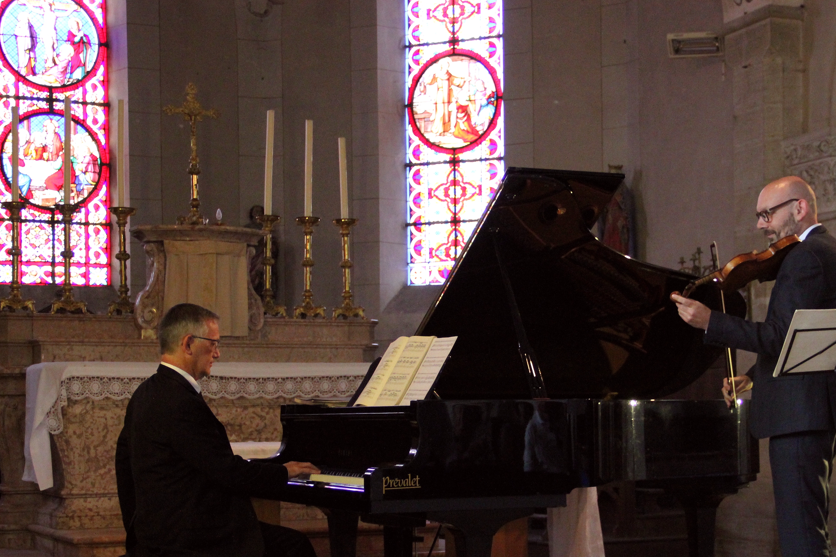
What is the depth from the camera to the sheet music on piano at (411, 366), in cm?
441.0
